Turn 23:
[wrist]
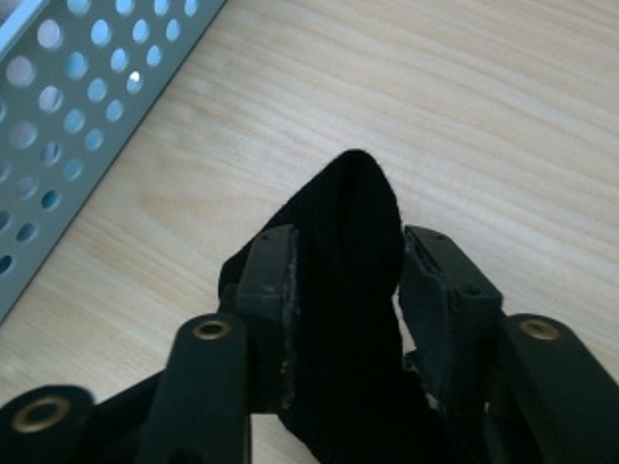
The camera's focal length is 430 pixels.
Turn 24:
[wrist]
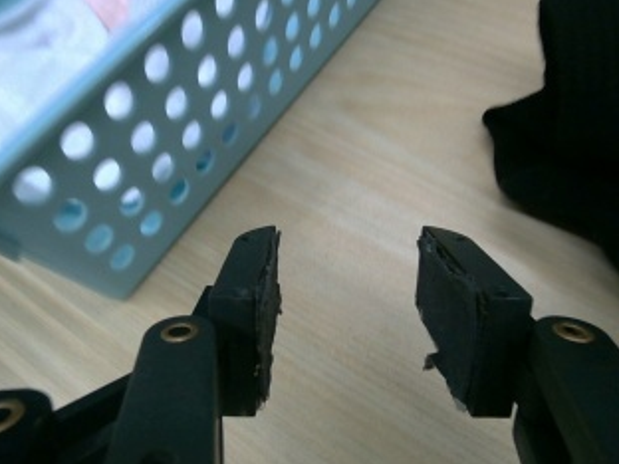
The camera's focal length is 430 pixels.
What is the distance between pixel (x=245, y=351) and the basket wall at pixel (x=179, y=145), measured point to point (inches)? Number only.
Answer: 3.5
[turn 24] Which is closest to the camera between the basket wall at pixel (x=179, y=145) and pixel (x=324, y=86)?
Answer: basket wall at pixel (x=179, y=145)
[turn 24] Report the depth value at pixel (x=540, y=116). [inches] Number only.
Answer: 6.4
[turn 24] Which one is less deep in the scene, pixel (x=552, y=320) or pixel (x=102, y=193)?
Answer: pixel (x=552, y=320)
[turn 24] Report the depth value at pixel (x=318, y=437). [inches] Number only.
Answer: 5.4
